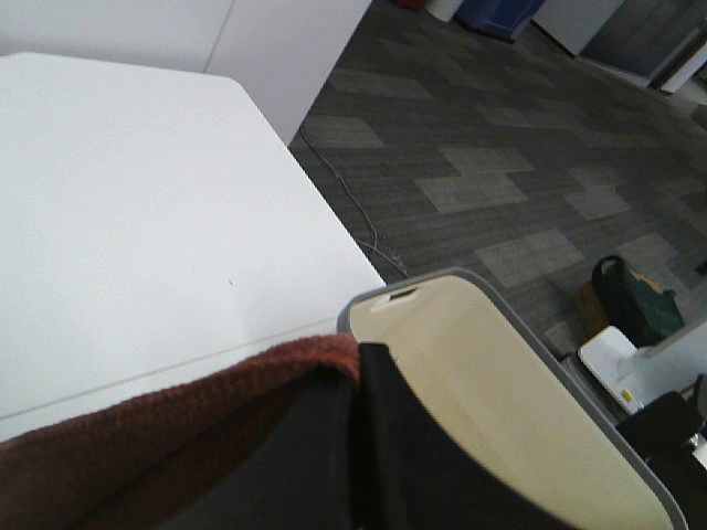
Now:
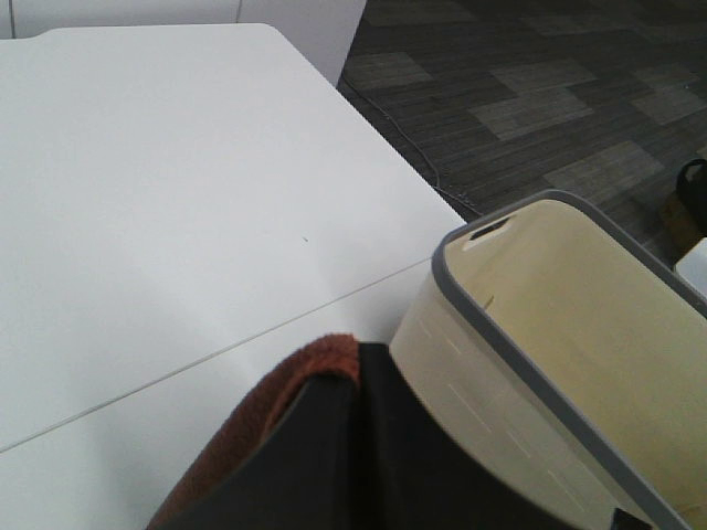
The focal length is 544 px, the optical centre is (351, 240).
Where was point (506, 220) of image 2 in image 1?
[415, 289]
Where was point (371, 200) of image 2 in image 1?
[302, 254]
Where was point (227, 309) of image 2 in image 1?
[142, 341]
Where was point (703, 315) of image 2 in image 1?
[572, 395]
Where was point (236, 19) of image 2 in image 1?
[204, 69]
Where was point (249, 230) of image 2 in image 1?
[178, 267]
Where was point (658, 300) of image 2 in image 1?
[537, 378]
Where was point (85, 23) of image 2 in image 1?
[51, 49]
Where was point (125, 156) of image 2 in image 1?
[67, 180]
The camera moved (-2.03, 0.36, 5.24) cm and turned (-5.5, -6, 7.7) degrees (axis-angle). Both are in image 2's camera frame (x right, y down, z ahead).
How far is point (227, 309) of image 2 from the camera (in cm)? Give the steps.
Same point in image 1: (142, 341)
Lens distortion: small
With the camera's turn undone = (142, 341) rotated by (5.5, 6, -7.7) degrees = (219, 307)
Parallax in x = 219 - 227 = -8 px, too small to triangulate
Depth by eye ≈ 60.4 cm
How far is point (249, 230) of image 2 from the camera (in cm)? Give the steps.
Same point in image 1: (178, 267)
Lens distortion: small
With the camera's turn undone = (178, 267) rotated by (5.5, 6, -7.7) degrees = (241, 233)
Parallax in x = 241 - 249 = -8 px, too small to triangulate
Depth by eye ≈ 69.5 cm
